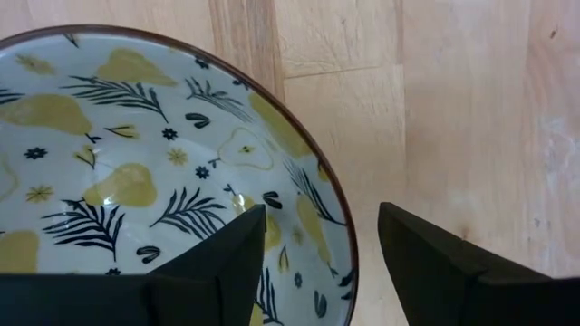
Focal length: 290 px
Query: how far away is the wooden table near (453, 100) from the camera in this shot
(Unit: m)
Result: 0.112 metres
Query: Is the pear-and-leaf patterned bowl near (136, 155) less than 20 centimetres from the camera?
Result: yes
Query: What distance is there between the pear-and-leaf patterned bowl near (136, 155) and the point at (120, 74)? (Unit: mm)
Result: 36 millimetres
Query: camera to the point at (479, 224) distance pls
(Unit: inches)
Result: 4.9 inches
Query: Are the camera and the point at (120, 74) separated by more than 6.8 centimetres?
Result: yes
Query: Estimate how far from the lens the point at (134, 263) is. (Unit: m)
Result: 0.127 metres
